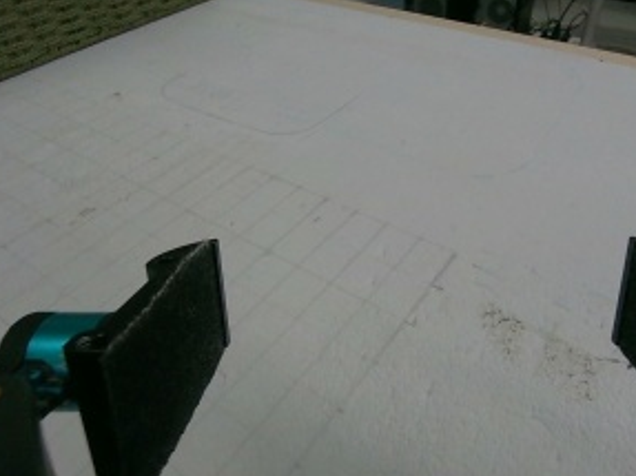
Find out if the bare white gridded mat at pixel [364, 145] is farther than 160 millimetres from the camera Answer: yes
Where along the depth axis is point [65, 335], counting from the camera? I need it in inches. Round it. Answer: 3 inches
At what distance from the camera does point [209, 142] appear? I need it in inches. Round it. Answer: 13 inches
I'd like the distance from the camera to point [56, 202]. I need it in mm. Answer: 287 millimetres
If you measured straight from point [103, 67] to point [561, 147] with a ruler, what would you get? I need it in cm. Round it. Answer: 37 centimetres
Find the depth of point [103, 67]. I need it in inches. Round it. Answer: 17 inches
